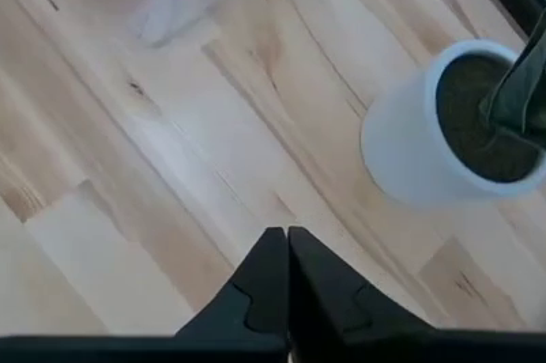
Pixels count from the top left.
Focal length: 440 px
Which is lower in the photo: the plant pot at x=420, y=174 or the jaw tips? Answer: The jaw tips
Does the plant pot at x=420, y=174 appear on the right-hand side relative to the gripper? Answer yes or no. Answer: Yes
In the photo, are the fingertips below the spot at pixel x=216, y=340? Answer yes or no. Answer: No
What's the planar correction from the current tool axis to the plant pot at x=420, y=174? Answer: 10.0 cm right; 4.1 cm down
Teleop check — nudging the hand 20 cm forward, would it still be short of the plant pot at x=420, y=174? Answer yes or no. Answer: No
